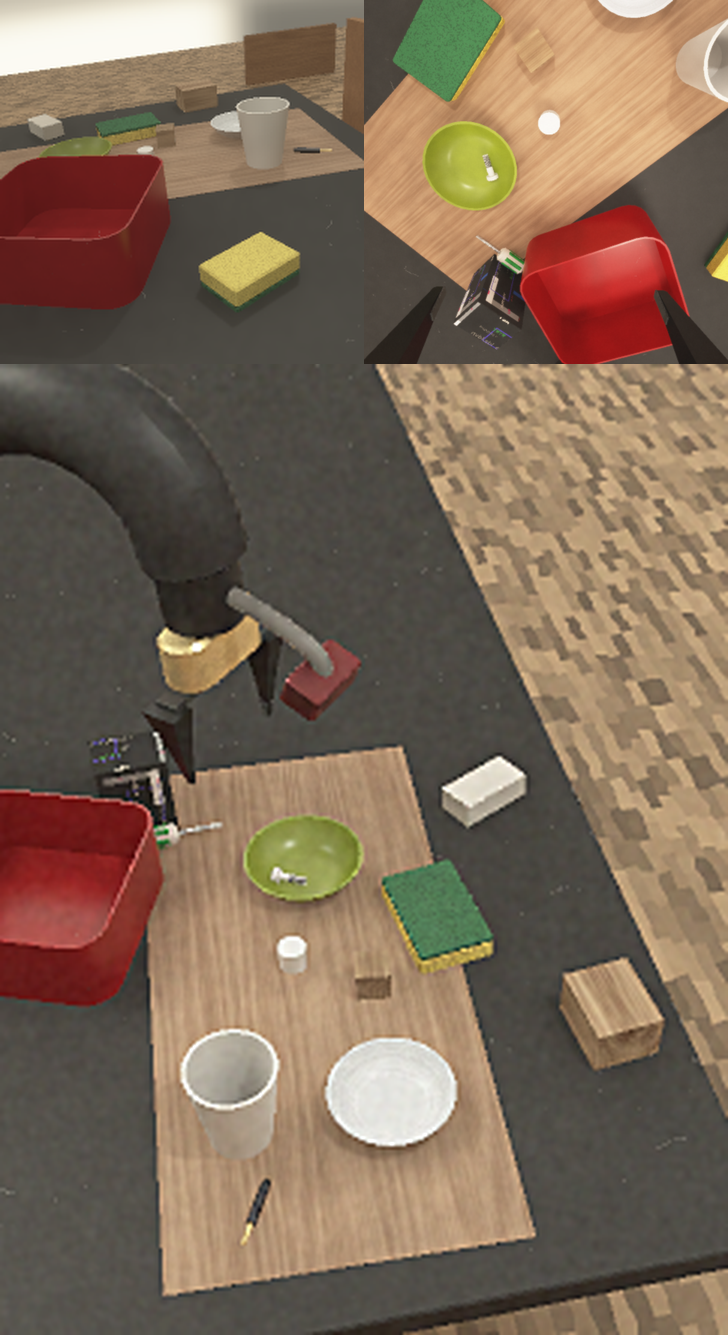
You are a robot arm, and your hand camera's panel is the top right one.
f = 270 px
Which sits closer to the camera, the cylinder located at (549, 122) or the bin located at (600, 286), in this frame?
The cylinder
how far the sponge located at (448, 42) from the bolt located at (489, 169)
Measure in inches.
5.9in
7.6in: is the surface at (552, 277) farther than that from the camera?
Yes
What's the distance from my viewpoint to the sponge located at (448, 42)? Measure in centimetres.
29.3cm
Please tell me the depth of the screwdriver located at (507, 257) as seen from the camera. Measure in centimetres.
40.4cm
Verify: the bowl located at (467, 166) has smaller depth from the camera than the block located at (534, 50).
No
